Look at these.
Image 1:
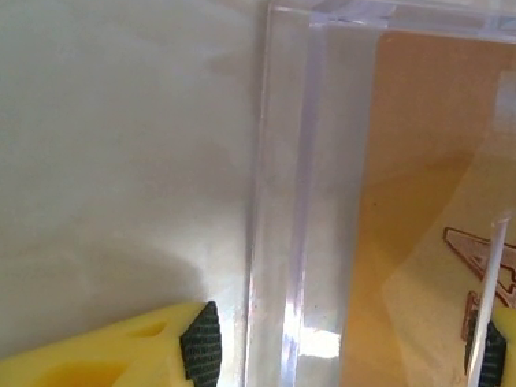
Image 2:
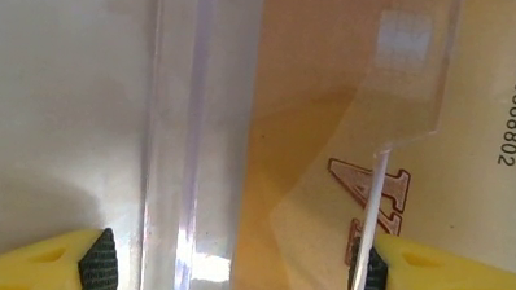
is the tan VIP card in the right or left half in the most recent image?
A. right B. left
A. right
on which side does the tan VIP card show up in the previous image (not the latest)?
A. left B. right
B. right
